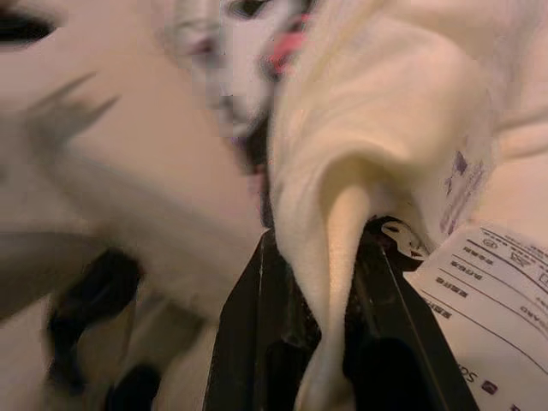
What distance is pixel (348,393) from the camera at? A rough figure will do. Looks like 6 cm.
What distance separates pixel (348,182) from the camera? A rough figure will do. Approximately 6 cm.
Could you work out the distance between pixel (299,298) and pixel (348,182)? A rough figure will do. roughly 2 cm
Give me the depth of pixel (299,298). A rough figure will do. Approximately 6 cm.
